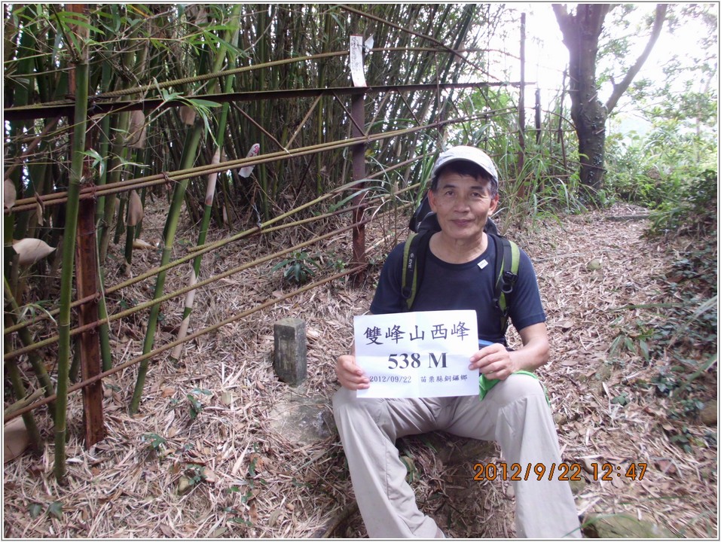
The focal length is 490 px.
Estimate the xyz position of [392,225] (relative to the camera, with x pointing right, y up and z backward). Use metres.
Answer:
(0.20, 0.29, -3.14)

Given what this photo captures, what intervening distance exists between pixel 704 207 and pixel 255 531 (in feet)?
9.34

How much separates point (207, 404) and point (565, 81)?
13.1ft

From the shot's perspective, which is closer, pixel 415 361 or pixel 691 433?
pixel 415 361

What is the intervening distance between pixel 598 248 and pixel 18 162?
3.10 m

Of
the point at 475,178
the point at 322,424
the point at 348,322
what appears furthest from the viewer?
the point at 348,322

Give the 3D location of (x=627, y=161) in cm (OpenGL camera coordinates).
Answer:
(285, 117, -519)

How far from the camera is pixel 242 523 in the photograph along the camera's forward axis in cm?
174

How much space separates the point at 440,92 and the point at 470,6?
598mm

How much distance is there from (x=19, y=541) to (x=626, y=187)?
4.95 metres

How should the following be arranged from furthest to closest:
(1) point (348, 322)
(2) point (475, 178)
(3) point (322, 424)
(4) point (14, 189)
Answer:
1. (1) point (348, 322)
2. (3) point (322, 424)
3. (2) point (475, 178)
4. (4) point (14, 189)

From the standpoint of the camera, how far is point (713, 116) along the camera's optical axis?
655 centimetres

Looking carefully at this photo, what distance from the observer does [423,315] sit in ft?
5.26

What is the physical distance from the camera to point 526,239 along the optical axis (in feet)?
10.8

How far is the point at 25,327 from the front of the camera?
1578 millimetres

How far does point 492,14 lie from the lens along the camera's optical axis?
3629 mm

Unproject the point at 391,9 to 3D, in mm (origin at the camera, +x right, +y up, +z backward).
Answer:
(193, 1638, -3041)

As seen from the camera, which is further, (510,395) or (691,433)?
(691,433)

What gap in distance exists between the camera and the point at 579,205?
3898mm

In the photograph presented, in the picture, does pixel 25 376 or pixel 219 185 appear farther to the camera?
pixel 219 185

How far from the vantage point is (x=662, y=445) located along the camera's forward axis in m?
1.92

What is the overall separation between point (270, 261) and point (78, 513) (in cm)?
159

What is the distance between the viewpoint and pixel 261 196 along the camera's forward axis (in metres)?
2.93
